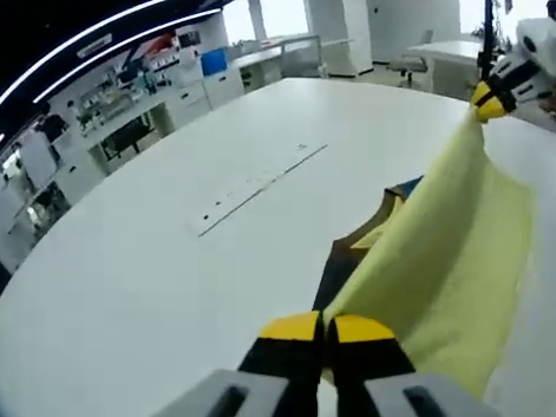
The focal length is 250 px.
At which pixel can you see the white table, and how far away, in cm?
(146, 274), 33.6 cm

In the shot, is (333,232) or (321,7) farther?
(321,7)

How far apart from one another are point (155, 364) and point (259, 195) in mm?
294

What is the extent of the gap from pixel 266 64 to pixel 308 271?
315.8 cm

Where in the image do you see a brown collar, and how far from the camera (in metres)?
(378,216), 0.300 metres

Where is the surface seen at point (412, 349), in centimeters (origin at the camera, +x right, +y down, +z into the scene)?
(10.1, 11.2, 15.3)

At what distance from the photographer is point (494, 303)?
165 mm

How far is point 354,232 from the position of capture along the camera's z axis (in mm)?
292

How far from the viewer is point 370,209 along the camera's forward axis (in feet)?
1.045

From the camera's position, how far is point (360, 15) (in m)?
3.224

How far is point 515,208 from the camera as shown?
8.87 inches

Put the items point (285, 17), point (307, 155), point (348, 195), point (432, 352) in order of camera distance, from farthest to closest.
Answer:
point (285, 17)
point (307, 155)
point (348, 195)
point (432, 352)

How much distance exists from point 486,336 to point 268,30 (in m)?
7.004

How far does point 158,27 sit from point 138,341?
746.6cm

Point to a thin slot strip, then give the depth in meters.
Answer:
(234, 210), 0.392 meters

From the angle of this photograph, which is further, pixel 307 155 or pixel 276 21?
pixel 276 21

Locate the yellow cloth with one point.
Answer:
(447,256)

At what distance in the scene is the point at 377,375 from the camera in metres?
0.060

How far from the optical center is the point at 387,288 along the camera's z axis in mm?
138

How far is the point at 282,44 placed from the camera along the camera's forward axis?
231.6 centimetres

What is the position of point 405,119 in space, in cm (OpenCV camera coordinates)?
(28.9, -21.0, 50.1)
